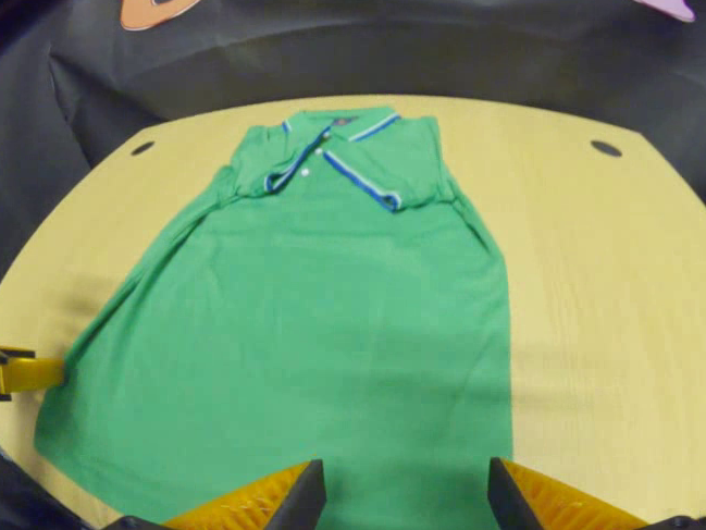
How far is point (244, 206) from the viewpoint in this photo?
36.6cm

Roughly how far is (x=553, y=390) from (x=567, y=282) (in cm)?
11.1

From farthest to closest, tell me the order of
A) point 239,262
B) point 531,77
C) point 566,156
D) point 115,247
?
point 531,77, point 566,156, point 115,247, point 239,262

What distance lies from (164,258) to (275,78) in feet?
1.637

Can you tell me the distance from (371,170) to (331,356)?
245mm

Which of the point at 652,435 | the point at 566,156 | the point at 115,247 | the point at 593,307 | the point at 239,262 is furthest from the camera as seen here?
the point at 566,156

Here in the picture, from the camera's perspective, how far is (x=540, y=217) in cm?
31.2

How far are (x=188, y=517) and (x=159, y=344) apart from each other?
0.687 ft

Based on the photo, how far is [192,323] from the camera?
267 mm

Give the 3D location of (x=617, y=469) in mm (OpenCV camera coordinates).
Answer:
(165, 142, 136)

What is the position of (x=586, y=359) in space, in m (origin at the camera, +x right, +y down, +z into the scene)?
(0.165, 0.072, 0.199)

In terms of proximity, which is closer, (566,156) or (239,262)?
(239,262)

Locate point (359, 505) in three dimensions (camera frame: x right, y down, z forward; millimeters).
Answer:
(-2, 157, 159)

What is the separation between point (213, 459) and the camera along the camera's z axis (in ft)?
0.613

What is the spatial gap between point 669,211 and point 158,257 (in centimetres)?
61.0

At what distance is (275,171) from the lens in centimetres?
38.4

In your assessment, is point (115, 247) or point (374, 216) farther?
point (115, 247)

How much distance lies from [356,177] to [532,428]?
0.316 meters

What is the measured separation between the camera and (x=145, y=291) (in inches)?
11.84

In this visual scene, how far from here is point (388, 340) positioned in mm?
235

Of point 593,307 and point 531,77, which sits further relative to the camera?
point 531,77

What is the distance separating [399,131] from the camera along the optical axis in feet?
1.539

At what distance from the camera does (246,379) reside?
0.744 feet
